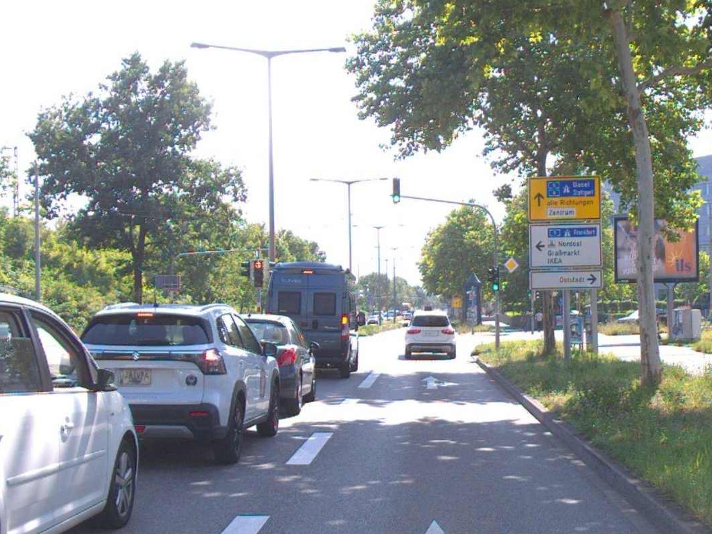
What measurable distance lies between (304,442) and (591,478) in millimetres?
3907

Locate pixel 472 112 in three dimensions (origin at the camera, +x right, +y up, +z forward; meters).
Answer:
(3.49, 4.38, 32.45)

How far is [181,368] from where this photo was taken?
10696mm

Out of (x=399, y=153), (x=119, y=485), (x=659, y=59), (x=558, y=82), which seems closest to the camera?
(x=119, y=485)

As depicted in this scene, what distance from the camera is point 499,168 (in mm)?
33780

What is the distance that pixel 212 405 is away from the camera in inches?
425

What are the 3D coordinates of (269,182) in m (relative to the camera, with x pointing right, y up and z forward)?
(-2.94, 2.79, 38.07)

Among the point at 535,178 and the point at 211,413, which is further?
the point at 535,178

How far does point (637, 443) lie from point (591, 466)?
0.70 m

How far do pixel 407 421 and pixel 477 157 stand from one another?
16830mm

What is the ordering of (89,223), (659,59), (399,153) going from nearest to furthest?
(659,59) → (399,153) → (89,223)

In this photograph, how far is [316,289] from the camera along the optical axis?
26.3 metres

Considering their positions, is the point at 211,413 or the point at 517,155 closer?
the point at 211,413

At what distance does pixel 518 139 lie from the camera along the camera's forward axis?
32.5 metres

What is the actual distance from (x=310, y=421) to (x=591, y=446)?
5410 mm

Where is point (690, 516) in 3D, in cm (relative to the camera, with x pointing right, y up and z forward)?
(233, -166, 737)

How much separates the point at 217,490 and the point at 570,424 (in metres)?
5.92

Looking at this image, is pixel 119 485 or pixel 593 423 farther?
pixel 593 423

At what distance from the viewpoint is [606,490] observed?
9442mm

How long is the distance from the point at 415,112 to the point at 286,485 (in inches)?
855

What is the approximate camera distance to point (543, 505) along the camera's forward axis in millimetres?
8756

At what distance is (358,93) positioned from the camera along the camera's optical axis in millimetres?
31841

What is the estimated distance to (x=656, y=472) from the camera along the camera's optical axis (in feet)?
29.4
